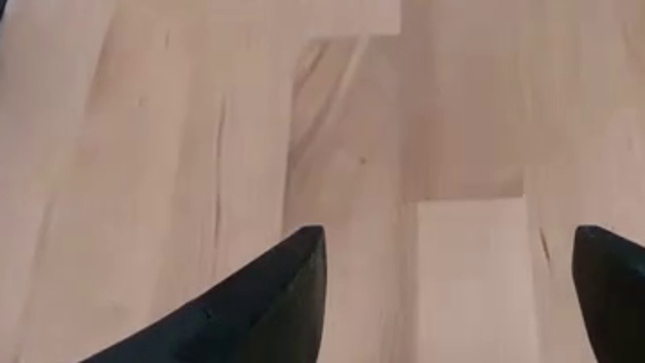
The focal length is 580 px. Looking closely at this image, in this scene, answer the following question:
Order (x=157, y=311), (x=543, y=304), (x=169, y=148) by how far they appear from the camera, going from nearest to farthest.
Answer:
1. (x=543, y=304)
2. (x=157, y=311)
3. (x=169, y=148)

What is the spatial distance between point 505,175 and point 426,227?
0.036m

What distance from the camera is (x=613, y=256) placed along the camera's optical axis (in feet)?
0.282

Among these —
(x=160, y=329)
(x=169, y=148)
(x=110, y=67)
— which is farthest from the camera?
(x=110, y=67)

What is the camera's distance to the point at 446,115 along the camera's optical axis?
22.8cm

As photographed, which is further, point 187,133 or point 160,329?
point 187,133

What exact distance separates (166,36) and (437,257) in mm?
161

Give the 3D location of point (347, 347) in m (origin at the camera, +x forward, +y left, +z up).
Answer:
(0.202, -0.009, -0.056)

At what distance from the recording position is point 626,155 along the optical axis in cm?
20.6

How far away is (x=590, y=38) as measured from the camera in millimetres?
228

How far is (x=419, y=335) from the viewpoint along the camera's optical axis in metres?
0.198

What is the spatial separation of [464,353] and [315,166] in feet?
0.294

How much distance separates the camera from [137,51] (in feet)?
0.898

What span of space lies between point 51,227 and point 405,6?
0.563 feet

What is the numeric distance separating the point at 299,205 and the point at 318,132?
1.27 inches

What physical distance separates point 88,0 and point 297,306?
256mm

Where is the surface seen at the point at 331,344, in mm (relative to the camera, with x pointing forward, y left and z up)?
(203, -4, -55)

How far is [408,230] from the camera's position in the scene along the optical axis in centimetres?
21.3

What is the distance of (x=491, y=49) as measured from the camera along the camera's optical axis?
0.775ft

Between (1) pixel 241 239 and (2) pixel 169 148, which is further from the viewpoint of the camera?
(2) pixel 169 148

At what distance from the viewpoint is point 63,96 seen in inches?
10.69

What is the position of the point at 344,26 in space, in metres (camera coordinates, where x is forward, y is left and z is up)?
(0.256, -0.010, 0.069)
